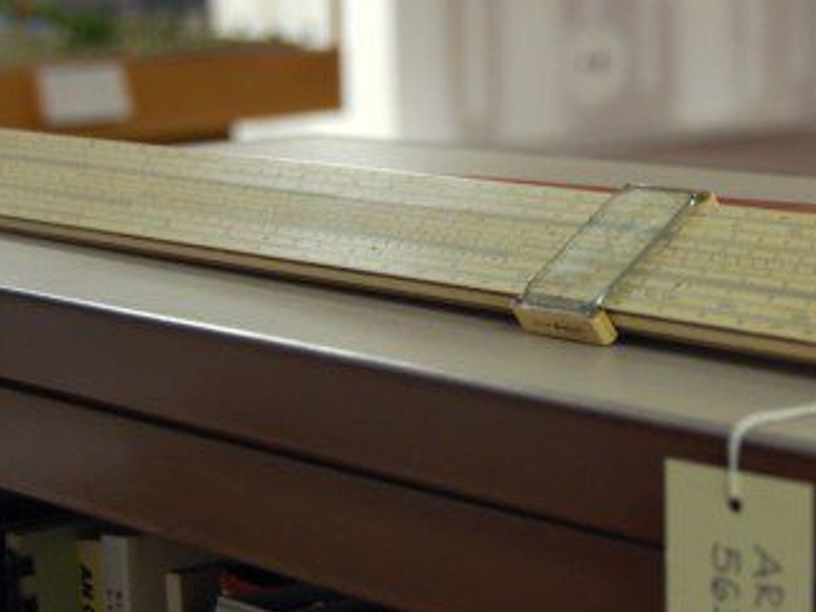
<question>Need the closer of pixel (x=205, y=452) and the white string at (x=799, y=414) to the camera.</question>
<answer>white string at (x=799, y=414)</answer>
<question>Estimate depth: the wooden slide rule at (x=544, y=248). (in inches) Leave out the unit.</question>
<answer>32.4</answer>
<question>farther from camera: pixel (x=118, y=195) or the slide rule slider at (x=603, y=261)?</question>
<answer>pixel (x=118, y=195)</answer>
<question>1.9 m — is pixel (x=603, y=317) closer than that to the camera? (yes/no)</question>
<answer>Yes</answer>
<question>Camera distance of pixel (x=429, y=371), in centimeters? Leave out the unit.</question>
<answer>76.3</answer>
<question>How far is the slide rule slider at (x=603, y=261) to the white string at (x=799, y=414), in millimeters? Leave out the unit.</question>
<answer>103</answer>
